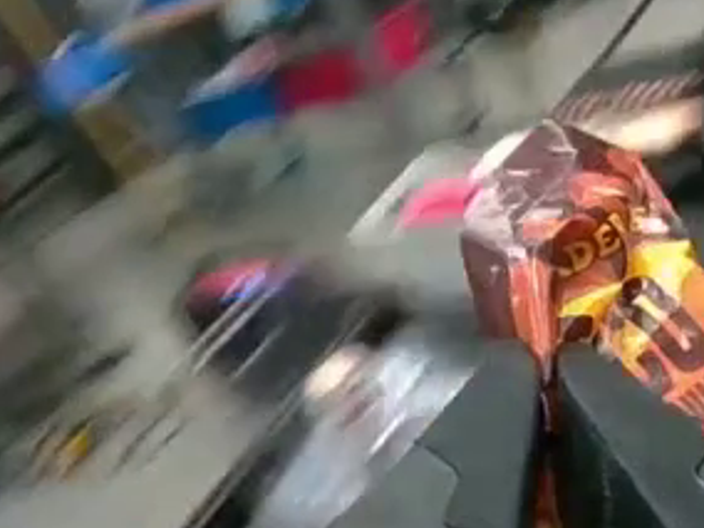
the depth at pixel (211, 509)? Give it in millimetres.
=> I'd say 559mm.
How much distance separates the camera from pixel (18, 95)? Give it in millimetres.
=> Estimated at 4596mm.
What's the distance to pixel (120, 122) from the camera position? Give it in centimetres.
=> Roughly 412.1cm.
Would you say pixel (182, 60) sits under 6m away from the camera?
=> yep
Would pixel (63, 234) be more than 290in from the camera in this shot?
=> nope
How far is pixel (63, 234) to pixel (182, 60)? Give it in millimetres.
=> My estimate is 1324mm.
